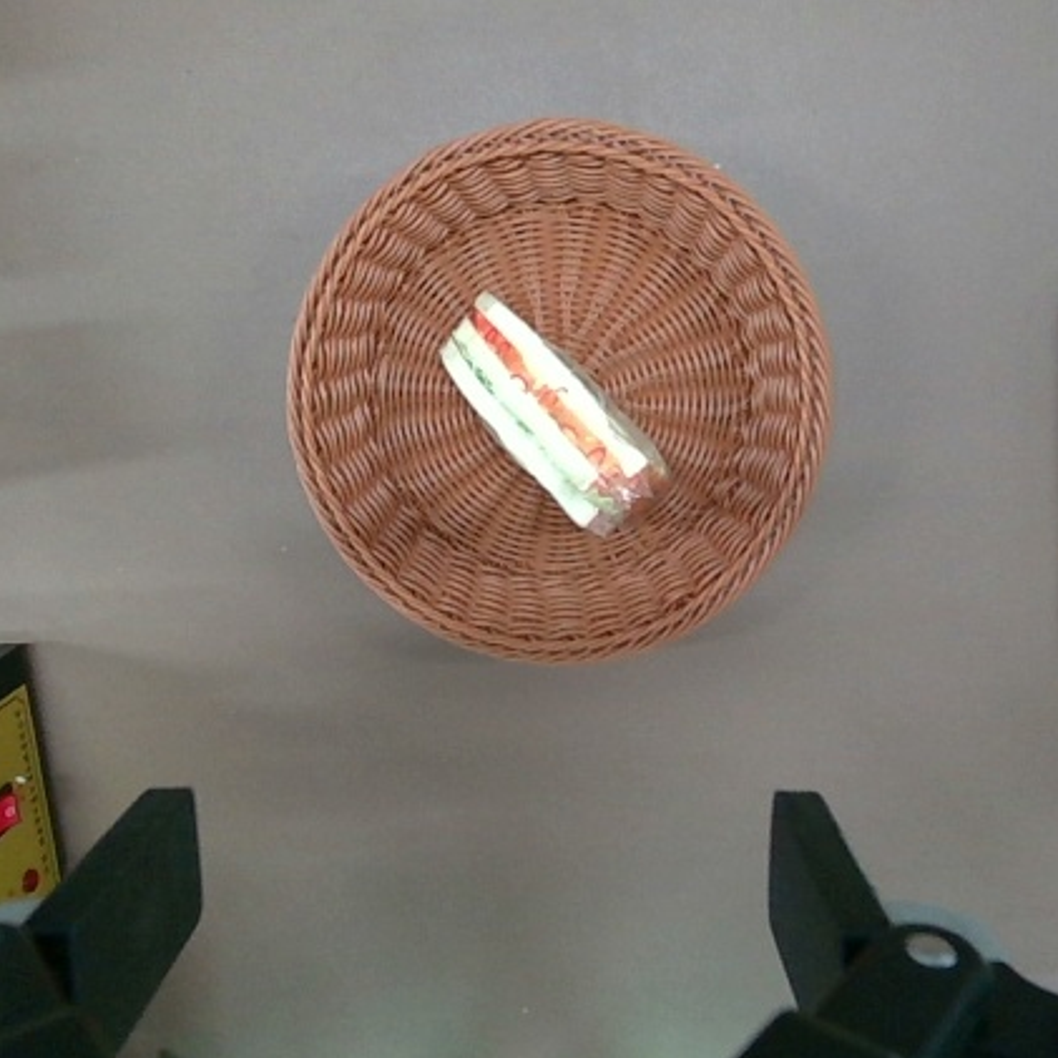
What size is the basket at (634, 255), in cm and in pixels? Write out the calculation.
True size ≈ 29.3 cm
Edge pixels: (560, 121), (560, 662)
Size in the image = 662 − 121 = 541 px
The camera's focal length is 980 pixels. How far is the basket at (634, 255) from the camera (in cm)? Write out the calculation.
Depth = focal length × true size / size in the image = 980 × 29.3 / 541 = 53.1 cm
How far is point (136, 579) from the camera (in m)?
0.60
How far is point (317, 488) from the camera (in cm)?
53.8
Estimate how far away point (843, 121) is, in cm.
55.0
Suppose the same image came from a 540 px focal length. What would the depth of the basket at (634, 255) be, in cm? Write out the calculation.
Depth = focal length × true size / size in the image = 540 × 29.3 / 541 = 29.2 cm
